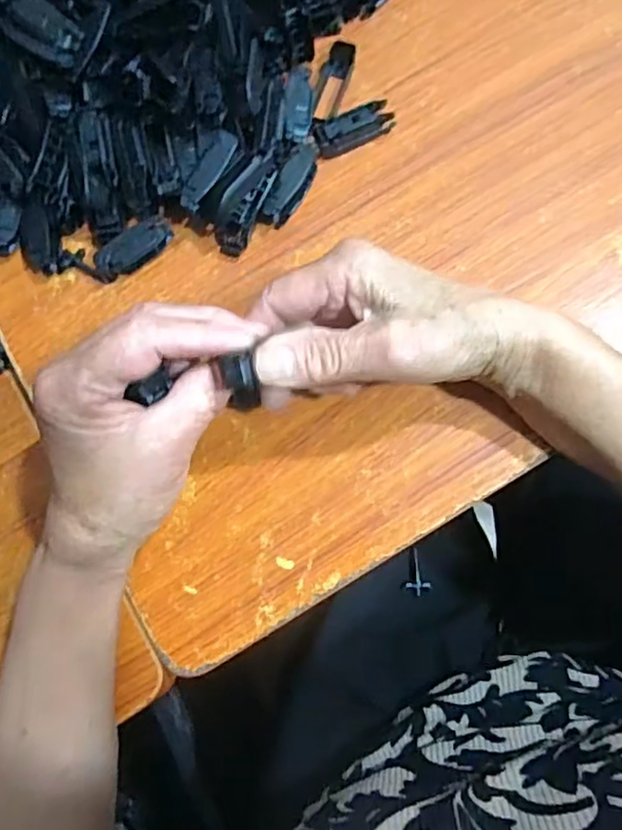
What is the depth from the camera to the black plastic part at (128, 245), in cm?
36.2
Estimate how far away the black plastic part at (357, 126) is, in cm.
36.5
